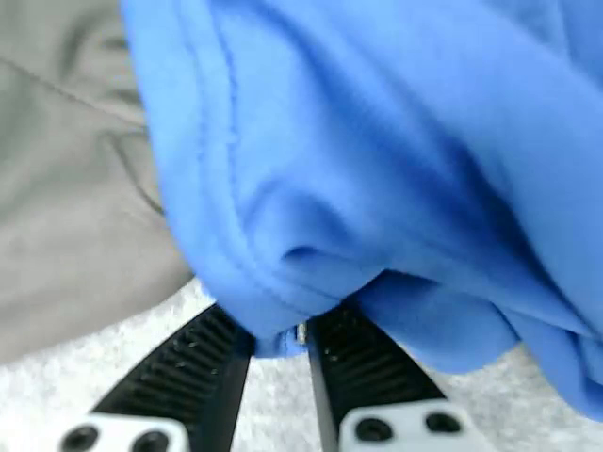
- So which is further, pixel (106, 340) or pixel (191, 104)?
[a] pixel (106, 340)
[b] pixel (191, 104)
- a
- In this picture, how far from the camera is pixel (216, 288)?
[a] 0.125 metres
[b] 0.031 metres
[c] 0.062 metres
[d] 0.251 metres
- a
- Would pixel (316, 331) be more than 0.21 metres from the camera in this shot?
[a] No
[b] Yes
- a
